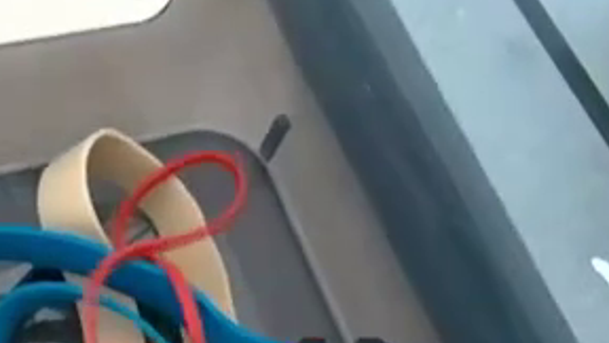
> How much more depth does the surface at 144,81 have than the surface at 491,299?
1.7 inches, approximately.
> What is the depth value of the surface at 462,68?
About 58.7 inches from the camera.
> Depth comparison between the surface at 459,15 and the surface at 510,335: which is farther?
The surface at 459,15 is the more distant one.
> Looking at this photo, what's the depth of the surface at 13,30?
It's roughly 6.3 inches from the lens.
